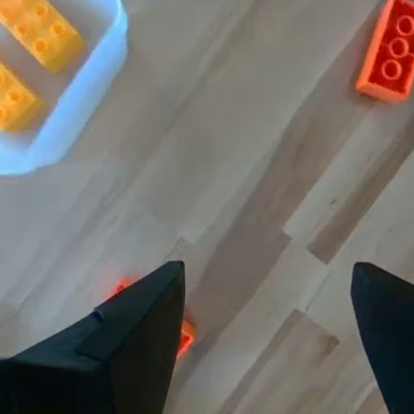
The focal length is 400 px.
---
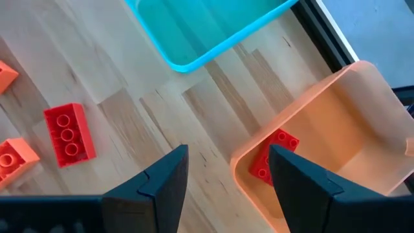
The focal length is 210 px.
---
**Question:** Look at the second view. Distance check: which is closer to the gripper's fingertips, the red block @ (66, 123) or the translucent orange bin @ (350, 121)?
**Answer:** the red block

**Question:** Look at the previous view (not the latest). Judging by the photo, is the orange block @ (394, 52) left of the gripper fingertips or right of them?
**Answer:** right

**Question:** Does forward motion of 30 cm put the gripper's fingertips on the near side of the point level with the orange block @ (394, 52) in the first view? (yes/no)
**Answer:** no

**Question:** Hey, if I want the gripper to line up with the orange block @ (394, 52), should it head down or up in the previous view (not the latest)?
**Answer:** up

